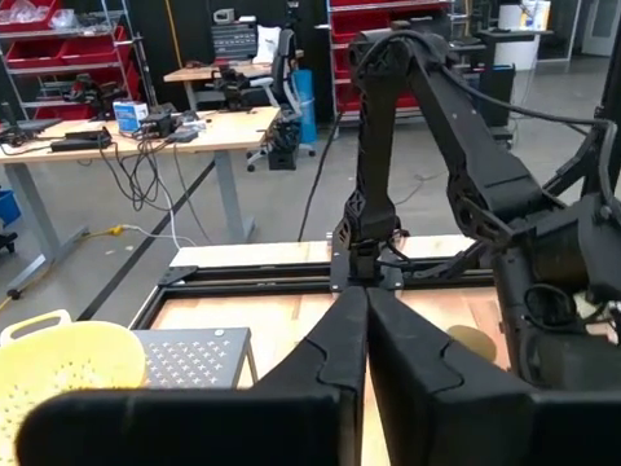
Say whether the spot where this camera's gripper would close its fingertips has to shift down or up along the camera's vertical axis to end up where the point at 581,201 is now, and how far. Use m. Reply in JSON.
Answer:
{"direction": "up", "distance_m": 0.044}

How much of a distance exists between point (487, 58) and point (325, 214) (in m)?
2.02

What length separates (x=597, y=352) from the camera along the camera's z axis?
0.29 metres

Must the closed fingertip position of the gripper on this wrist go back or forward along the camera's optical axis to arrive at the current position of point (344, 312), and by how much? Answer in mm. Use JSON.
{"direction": "back", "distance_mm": 21}

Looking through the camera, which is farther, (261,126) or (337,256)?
(261,126)

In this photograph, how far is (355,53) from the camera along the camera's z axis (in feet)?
1.73

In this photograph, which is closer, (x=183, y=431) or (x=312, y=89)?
(x=183, y=431)

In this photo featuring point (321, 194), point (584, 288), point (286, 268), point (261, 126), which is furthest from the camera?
point (321, 194)

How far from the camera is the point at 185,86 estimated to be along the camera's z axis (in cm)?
436.9

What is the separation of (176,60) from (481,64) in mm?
3050

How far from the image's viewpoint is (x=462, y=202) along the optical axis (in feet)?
1.27

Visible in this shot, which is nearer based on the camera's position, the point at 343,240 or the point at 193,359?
the point at 193,359

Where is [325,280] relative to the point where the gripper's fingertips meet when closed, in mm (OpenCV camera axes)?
(12, 64, 640)

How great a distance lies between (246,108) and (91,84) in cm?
87.7

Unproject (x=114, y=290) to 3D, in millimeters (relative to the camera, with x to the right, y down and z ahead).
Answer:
(-1082, 319, 2354)

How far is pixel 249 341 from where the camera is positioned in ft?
1.44

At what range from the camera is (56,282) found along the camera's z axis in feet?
8.11

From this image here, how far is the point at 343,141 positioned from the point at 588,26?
12.125ft

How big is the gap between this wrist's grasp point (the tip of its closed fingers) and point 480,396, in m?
0.06

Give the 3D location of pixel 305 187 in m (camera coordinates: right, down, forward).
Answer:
(-0.033, -0.366, 3.365)

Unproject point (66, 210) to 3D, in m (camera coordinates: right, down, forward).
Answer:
(-1.904, -0.176, 3.340)

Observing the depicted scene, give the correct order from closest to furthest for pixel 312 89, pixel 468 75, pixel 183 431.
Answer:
pixel 183 431, pixel 468 75, pixel 312 89

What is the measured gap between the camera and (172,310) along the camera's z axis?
73.6 centimetres

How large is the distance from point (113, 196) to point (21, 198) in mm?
1018

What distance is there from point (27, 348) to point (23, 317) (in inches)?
88.44

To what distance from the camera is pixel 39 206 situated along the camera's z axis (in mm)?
2592

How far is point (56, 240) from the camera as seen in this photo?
106.71 inches
